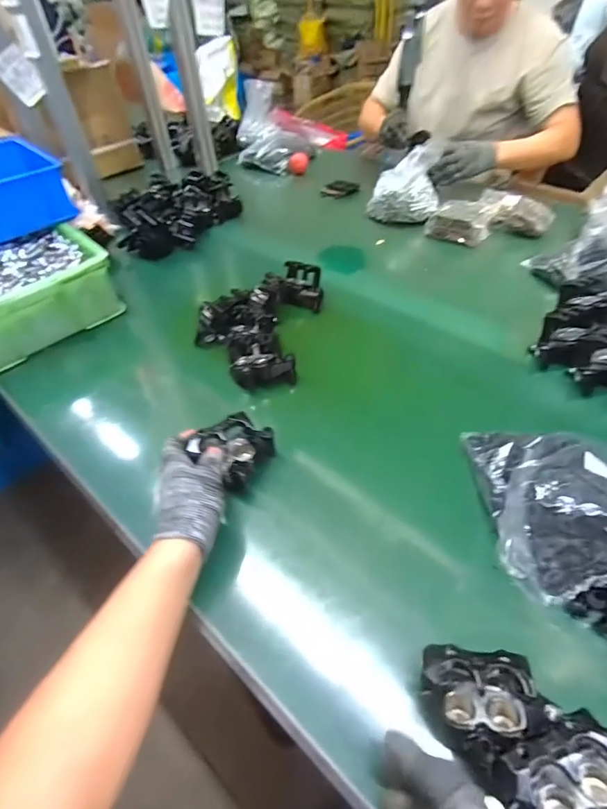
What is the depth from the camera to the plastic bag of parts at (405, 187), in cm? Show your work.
Edges: (418, 145), (417, 224)
Real span parallel to the image plane ≈ 19.0 cm
Apparent span = sqrt((418 - 417)^2 + (224 - 145)^2) = 79 px
Focal length ≈ 400 px
Depth = focal length * real span / apparent span = 400 * 19.0 / 79 = 96.2 cm
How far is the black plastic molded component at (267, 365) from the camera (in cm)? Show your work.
Edges: (229, 365), (295, 365)
Real span parallel to the image plane ≈ 10.2 cm
Apparent span = 295 - 229 = 66 px
Depth = focal length * real span / apparent span = 400 * 10.2 / 66 = 61.8 cm
